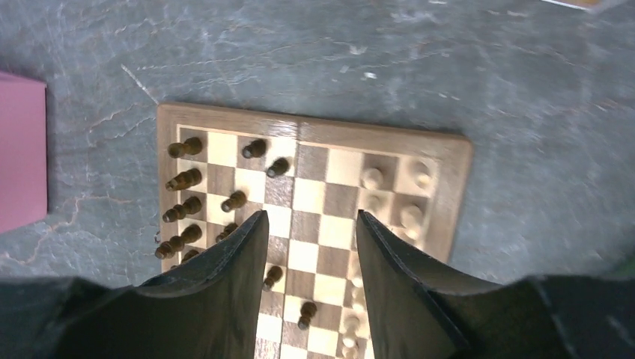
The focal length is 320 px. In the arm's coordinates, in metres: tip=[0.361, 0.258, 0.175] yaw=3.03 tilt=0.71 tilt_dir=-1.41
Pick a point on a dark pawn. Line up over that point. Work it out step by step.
Dark pawn: at (309, 308)
Where the gripper would land: (348, 168)
Offset right in the picture: about -0.036 m
Offset up in the picture: about -0.141 m
Picture right, in the arm's axes = (cos(yaw), sin(yaw)) = (cos(3.03), sin(3.03)) = (-0.994, 0.111)
Picture up, in the arm's axes = (-sin(yaw), cos(yaw)) = (-0.111, -0.994)
Move = offset right * picture right + offset up * picture up = -0.036 * (-0.994, 0.111) + (-0.141) * (-0.111, -0.994) = (0.051, 0.136) m
New position = tip + move = (0.361, 0.258) + (0.051, 0.136) = (0.412, 0.394) m
Length of the move = sqrt(0.051^2 + 0.136^2) = 0.145 m
Lined up before the move (within 0.02 m)? 0.145 >= 0.02, so no
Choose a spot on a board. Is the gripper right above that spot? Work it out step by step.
Board: at (311, 198)
Where the gripper would land: (348, 168)
Offset right in the picture: about -0.033 m
Offset up in the picture: about -0.029 m
Picture right, in the arm's axes = (cos(yaw), sin(yaw)) = (cos(3.03), sin(3.03)) = (-0.994, 0.111)
Picture up, in the arm's axes = (-sin(yaw), cos(yaw)) = (-0.111, -0.994)
Move = offset right * picture right + offset up * picture up = -0.033 * (-0.994, 0.111) + (-0.029) * (-0.111, -0.994) = (0.036, 0.025) m
New position = tip + move = (0.361, 0.258) + (0.036, 0.025) = (0.397, 0.283) m
Length of the move = sqrt(0.036^2 + 0.025^2) = 0.044 m
Lined up (within 0.02 m)? 0.044 >= 0.02, so no
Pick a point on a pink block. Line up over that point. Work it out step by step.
Pink block: at (22, 102)
Where the gripper would land: (348, 168)
Offset right in the picture: about -0.347 m
Offset up in the picture: about 0.060 m
Picture right, in the arm's axes = (cos(yaw), sin(yaw)) = (cos(3.03), sin(3.03)) = (-0.994, 0.111)
Picture up, in the arm's axes = (-sin(yaw), cos(yaw)) = (-0.111, -0.994)
Move = offset right * picture right + offset up * picture up = -0.347 * (-0.994, 0.111) + 0.060 * (-0.111, -0.994) = (0.338, -0.098) m
New position = tip + move = (0.361, 0.258) + (0.338, -0.098) = (0.699, 0.160) m
Length of the move = sqrt(0.338^2 + (-0.098)^2) = 0.352 m
Lined up before the move (within 0.02 m)? 0.352 >= 0.02, so no
